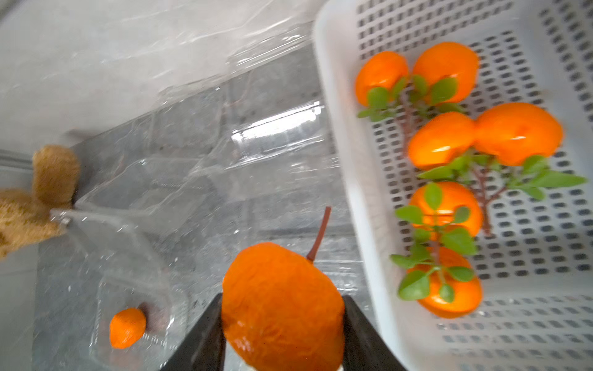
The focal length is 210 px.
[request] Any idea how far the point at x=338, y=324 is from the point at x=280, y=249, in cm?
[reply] 3.5 cm
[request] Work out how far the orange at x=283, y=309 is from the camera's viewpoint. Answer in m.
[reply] 0.074 m
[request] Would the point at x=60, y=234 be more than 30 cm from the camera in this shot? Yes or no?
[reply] yes
